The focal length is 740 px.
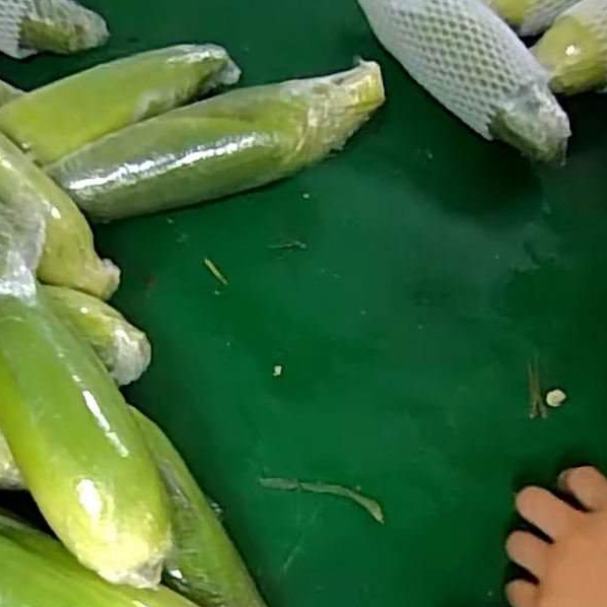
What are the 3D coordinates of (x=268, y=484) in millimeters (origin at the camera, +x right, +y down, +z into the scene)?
(-23, 117, 468)

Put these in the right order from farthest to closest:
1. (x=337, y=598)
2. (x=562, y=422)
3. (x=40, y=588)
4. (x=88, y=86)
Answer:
1. (x=88, y=86)
2. (x=562, y=422)
3. (x=337, y=598)
4. (x=40, y=588)

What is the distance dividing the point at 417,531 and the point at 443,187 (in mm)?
282

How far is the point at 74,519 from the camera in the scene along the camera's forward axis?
34.5 cm

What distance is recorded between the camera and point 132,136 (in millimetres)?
543

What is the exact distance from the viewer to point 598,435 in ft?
1.686

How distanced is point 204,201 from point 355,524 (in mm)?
270

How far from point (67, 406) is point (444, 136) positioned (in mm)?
403

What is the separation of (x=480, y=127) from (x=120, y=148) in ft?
0.957

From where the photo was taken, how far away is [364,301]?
1.818 ft

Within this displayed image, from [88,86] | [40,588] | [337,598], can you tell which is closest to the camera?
[40,588]

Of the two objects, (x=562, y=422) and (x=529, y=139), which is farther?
(x=529, y=139)

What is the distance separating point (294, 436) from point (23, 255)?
216 mm

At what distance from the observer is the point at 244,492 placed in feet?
1.512

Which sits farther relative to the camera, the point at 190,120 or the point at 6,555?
the point at 190,120

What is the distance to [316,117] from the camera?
1.818ft

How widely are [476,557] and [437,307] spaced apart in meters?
0.182

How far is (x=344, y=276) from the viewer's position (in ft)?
1.853

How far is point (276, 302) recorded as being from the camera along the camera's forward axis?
21.49 inches

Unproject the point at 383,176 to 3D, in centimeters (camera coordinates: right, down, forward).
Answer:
(6.3, -10.2, 61.4)

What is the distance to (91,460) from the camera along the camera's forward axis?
1.150 feet

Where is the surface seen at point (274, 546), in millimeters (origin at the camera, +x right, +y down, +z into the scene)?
(-18, 151, 448)

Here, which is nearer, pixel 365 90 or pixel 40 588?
pixel 40 588
